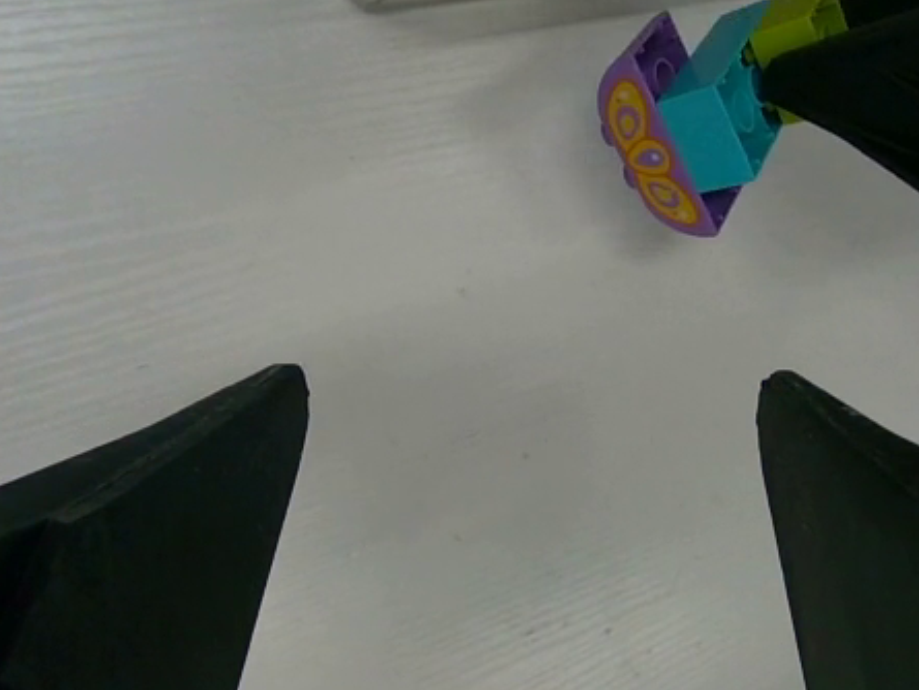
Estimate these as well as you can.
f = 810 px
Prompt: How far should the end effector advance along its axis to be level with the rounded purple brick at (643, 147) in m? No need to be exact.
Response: Still 0.11 m.

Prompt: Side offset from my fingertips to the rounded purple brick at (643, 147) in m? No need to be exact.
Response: About 0.03 m to the right, I think.

